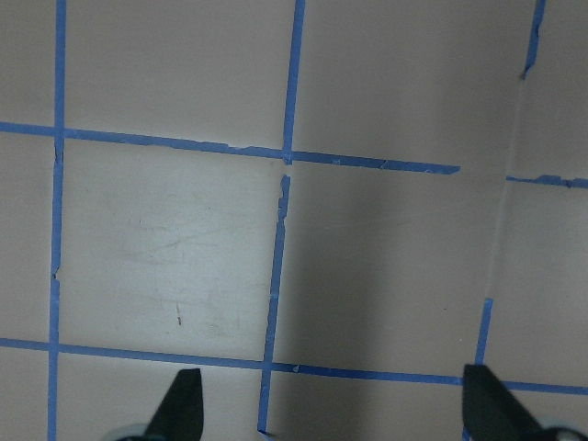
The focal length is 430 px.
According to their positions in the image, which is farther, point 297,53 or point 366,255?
point 366,255

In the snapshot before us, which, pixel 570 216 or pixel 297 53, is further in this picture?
pixel 570 216

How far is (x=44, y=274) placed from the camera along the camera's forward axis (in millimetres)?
466

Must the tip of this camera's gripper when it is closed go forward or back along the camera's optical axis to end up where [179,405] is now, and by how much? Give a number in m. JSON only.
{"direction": "back", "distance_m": 0.040}

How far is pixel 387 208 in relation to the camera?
0.460 meters

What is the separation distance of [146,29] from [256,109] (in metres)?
0.135

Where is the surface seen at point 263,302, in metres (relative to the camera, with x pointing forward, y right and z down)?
(0.474, -0.037, 0.090)

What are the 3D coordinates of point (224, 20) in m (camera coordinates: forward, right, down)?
(0.429, -0.072, -0.203)

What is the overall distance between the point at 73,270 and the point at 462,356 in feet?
1.466

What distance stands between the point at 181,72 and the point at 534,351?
1.630ft

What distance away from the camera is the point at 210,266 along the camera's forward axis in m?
0.467

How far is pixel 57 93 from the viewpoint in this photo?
0.437 m

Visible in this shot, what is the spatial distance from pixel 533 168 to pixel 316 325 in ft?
0.953

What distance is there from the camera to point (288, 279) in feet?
1.545

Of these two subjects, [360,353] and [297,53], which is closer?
[297,53]

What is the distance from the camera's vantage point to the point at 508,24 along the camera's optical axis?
1.423ft

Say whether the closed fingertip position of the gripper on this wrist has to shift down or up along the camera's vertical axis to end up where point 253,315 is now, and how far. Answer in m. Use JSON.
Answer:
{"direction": "down", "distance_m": 0.047}

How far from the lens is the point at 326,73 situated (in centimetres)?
43.8

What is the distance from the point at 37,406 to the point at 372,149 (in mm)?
479

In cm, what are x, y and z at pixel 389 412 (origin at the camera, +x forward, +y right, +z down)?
(49.7, 10.8, 22.2)

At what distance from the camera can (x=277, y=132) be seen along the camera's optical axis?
447 mm

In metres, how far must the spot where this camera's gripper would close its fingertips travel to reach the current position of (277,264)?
0.310

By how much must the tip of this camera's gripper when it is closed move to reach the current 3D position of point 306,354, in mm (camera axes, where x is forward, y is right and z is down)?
(324, -1, 93)

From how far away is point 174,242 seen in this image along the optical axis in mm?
462

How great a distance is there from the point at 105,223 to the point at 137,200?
0.044 meters
